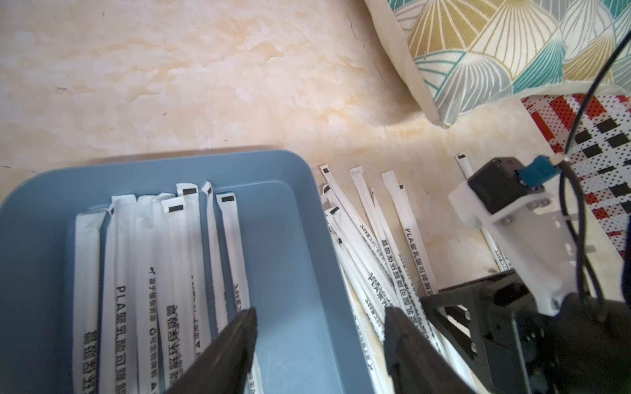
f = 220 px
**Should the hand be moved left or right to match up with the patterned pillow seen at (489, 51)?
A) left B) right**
B

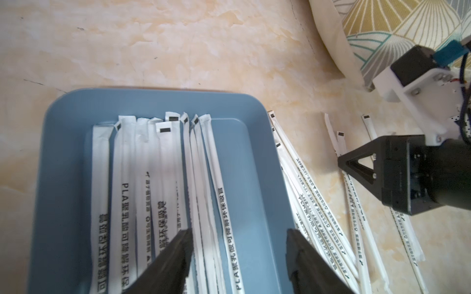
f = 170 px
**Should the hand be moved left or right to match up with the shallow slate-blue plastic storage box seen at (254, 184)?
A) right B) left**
A

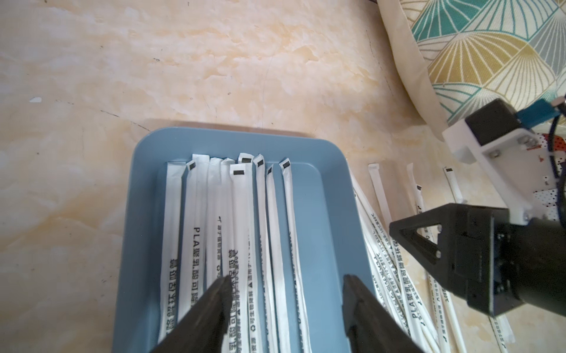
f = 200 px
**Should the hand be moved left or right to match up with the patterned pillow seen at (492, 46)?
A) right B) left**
A

